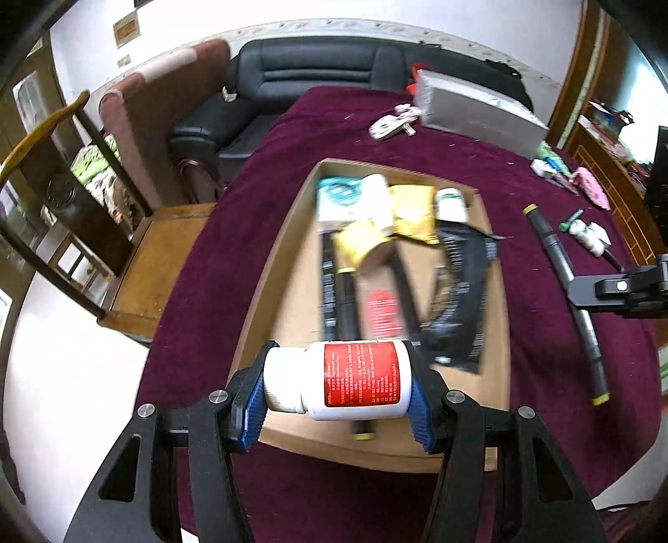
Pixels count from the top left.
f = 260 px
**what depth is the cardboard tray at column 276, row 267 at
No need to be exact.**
roughly 0.21 m

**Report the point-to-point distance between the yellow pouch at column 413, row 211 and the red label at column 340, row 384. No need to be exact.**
roughly 0.21 m

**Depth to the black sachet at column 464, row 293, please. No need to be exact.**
roughly 0.19 m

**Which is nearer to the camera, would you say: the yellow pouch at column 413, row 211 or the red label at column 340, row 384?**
the red label

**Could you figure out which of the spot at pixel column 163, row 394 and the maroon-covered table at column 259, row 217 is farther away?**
the maroon-covered table at column 259, row 217

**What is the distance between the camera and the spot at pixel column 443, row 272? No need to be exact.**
roughly 0.23 m

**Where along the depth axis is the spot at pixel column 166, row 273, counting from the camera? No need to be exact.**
roughly 0.54 m

